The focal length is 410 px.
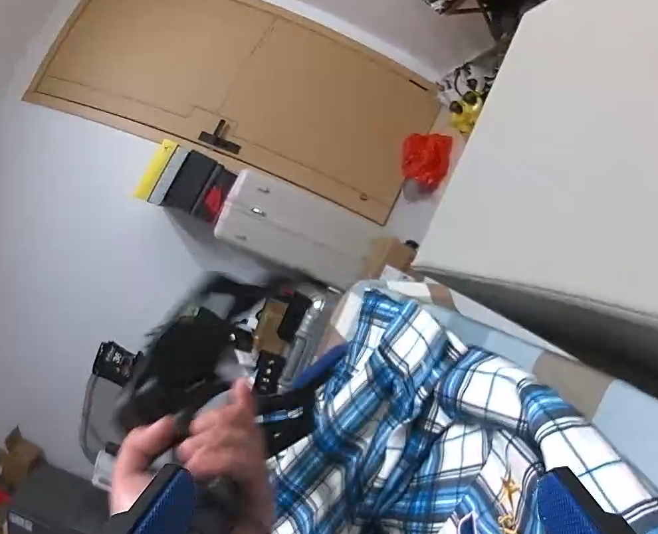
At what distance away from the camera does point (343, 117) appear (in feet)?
6.482

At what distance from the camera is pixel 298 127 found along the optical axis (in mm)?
1940

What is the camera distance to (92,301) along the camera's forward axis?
1805 mm

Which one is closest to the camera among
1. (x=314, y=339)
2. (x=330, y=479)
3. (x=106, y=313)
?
(x=330, y=479)

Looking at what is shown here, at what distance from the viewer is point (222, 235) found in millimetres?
1468

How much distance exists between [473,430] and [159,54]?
2167 millimetres

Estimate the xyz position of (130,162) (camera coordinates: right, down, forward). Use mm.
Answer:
(-964, -548, 1790)

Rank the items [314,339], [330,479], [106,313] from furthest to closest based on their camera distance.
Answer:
[106,313]
[314,339]
[330,479]

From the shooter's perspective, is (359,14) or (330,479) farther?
(359,14)

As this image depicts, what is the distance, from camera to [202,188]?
155.0 centimetres

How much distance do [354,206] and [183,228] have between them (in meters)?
0.838

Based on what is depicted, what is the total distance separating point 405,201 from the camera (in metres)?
1.946

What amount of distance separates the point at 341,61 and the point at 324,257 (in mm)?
1113

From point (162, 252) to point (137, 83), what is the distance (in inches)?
35.01

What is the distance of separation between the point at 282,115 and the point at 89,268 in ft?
3.925

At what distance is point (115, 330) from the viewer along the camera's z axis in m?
1.838

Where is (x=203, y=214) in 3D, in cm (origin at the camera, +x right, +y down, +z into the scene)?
(-50.1, -22.1, 157.3)

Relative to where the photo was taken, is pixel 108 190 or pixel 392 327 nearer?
pixel 392 327

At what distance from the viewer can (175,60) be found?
5.812ft

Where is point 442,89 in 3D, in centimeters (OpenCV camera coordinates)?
(51.2, -87.5, 177.8)

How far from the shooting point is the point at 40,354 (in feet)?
5.754

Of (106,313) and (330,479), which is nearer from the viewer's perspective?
(330,479)

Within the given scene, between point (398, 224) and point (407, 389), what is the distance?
5.282 ft
